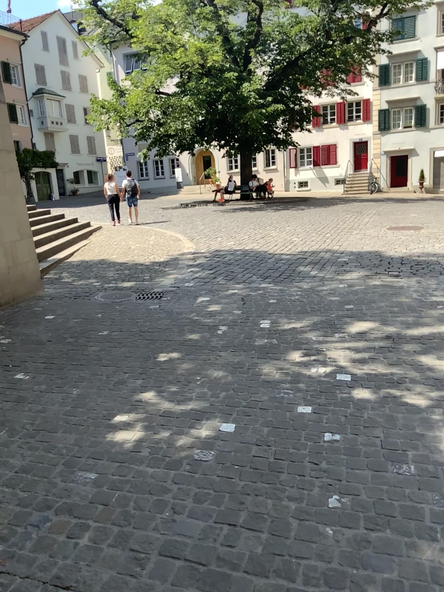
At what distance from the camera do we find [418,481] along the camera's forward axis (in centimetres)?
227

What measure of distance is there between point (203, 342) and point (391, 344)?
1.58 meters

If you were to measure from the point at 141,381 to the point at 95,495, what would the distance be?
51.3 inches

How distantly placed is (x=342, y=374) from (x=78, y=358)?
2103mm

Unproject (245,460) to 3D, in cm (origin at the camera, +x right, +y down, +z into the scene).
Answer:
(11, 84, 248)

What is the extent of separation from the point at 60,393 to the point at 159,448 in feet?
3.63

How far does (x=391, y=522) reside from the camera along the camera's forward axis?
200 cm

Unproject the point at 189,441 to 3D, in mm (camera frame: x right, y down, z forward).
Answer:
(-181, 800, 2668)

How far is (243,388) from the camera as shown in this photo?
335cm

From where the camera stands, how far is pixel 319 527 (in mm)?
1988

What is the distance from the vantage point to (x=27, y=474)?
2.44 metres

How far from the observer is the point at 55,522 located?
208 cm

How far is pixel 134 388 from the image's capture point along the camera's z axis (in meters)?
3.40

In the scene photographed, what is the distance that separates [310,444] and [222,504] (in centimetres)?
67

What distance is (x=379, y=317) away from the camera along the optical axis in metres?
4.78

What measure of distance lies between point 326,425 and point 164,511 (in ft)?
3.63

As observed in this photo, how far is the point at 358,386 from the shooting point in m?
3.33

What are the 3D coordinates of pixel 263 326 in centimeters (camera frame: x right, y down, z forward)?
(39, 30, 466)
